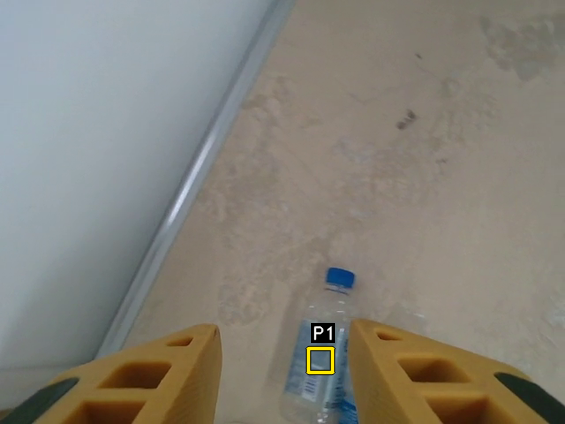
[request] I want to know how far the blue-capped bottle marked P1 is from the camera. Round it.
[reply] 34 cm.
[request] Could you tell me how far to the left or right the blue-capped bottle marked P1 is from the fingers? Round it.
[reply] Right: 4 cm.
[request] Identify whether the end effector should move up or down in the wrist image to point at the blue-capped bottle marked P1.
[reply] Down.
